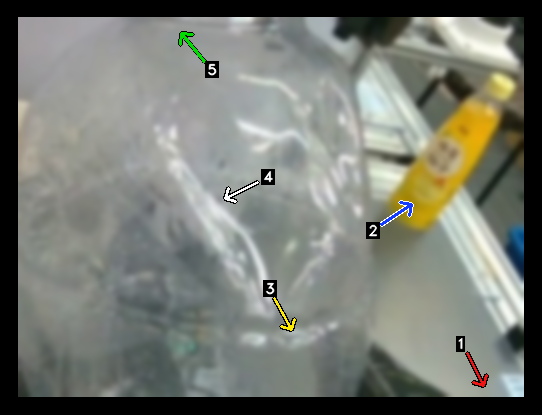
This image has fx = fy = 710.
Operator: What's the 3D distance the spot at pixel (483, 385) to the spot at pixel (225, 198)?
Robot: Approximately 757 mm.
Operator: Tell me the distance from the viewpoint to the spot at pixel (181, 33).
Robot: I'd estimate 92 mm.
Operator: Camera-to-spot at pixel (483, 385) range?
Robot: It's 778 mm away.
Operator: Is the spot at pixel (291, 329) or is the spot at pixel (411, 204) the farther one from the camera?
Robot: The spot at pixel (411, 204) is deeper.
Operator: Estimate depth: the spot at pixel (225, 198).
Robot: 86 mm.
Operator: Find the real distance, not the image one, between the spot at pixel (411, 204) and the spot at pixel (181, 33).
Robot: I'd say 859 mm.
